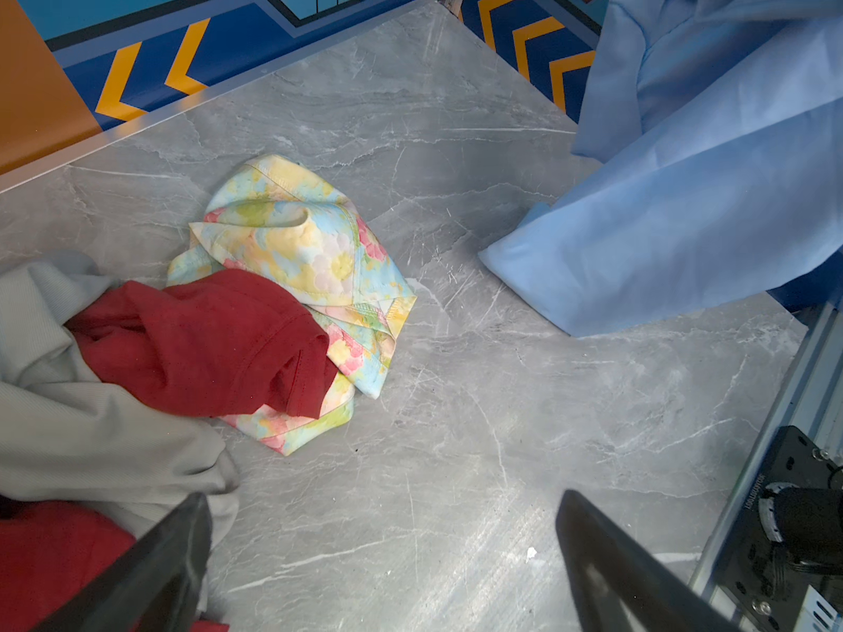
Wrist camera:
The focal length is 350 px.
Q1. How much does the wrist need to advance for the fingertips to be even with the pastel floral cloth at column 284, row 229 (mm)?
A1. 204

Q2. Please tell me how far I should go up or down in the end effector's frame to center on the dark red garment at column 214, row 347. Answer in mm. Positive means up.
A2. -36

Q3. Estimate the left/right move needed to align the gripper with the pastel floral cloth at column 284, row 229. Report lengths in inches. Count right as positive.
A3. -2.9

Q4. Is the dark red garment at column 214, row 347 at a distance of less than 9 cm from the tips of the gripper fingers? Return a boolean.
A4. false

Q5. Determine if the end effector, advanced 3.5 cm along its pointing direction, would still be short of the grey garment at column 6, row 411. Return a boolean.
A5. true

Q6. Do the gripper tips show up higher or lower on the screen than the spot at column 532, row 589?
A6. higher

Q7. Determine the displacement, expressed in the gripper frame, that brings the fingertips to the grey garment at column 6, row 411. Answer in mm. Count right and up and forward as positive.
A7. -199, -41, 86

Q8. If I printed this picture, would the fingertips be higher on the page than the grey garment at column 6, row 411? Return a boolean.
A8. false

